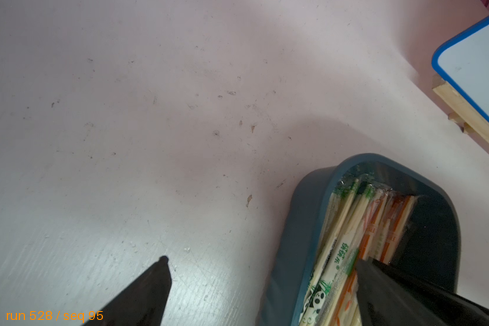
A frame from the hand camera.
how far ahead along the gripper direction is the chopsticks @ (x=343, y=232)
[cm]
About 8.1 cm.
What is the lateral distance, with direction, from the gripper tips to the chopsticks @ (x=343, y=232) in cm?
Right 8.2 cm.
